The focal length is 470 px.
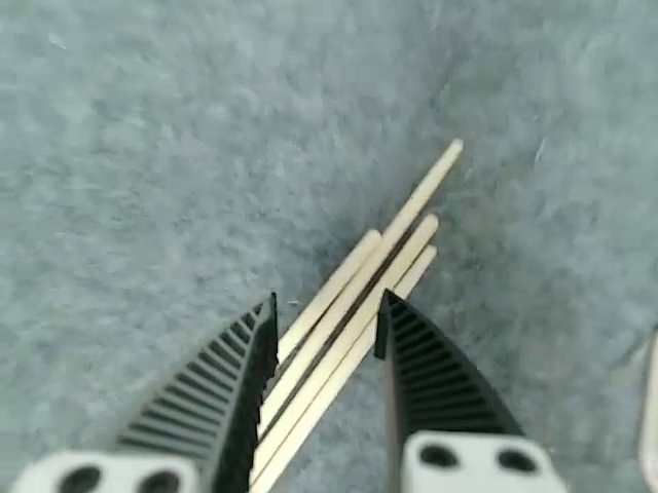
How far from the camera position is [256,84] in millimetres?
175

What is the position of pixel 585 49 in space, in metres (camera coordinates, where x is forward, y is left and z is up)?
(0.171, -0.097, 0.070)

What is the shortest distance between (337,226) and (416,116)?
50mm

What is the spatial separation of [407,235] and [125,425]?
4.43 inches

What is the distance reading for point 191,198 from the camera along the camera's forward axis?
0.175 metres

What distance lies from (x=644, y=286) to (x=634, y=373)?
0.031 metres

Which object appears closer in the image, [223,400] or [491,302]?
[223,400]

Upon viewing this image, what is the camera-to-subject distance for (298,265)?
17.1cm

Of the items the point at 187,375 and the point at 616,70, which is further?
the point at 616,70

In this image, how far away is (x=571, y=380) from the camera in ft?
0.545

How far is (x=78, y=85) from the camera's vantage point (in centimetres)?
17.6

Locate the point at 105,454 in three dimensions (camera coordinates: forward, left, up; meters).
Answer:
(0.073, 0.034, -0.033)

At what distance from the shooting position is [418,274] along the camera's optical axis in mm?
164

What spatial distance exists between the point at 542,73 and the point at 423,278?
0.087 meters

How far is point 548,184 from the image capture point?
0.172 meters

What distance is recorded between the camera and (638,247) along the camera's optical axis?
169mm

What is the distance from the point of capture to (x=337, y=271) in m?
0.162

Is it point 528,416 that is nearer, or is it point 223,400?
point 223,400

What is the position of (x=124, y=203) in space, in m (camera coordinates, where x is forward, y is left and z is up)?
(0.175, 0.073, 0.014)

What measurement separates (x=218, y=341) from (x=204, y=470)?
0.036m

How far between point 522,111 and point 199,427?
0.154 meters
